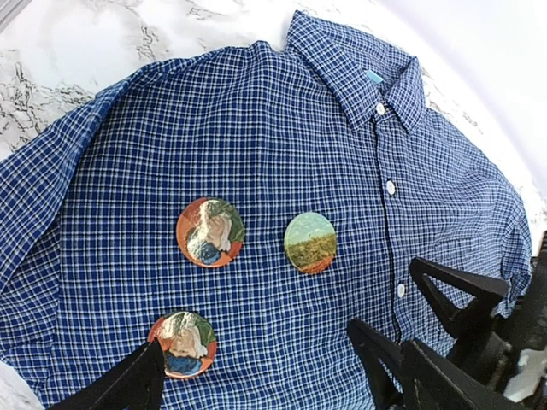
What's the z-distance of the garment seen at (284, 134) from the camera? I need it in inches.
Depth: 8 in.
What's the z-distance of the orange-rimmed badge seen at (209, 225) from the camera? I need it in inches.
Depth: 7 in.
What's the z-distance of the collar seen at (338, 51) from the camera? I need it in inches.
Depth: 9 in.
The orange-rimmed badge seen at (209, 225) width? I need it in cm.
About 4 cm, judging by the image.
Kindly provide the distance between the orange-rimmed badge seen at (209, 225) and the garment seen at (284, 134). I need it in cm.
It comes to 9 cm.
